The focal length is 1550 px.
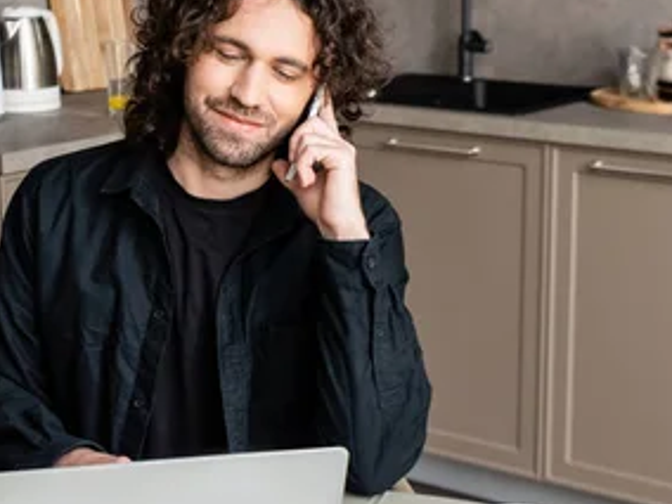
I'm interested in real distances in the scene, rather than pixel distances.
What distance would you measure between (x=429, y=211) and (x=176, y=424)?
5.78 feet

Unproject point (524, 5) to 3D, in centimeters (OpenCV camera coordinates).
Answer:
(47, -62, 390)

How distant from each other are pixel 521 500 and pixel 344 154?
6.79 ft

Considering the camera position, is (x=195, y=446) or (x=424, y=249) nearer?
(x=195, y=446)

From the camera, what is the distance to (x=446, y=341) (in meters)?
3.61

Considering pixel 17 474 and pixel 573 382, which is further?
pixel 573 382

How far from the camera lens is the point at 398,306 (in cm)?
178

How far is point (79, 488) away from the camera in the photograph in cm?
123

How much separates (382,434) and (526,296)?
177 cm

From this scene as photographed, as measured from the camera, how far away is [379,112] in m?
3.55

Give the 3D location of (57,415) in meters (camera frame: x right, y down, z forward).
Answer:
(-0.33, 0.20, 1.87)

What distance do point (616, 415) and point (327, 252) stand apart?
70.4 inches

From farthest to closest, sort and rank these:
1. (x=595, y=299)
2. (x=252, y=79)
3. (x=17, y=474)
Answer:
(x=595, y=299) > (x=252, y=79) > (x=17, y=474)

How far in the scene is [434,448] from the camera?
3713mm

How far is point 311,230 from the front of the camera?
1.85 metres

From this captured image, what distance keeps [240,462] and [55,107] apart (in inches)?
91.5

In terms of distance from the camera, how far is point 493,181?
343 cm

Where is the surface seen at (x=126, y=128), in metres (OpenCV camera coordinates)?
(-0.27, -0.16, 1.98)

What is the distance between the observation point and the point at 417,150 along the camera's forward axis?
139 inches

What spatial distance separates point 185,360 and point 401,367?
264 millimetres

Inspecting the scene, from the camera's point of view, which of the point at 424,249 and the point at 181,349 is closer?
the point at 181,349

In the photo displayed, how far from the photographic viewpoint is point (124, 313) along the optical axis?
182 cm

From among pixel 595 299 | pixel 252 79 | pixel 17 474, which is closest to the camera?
pixel 17 474
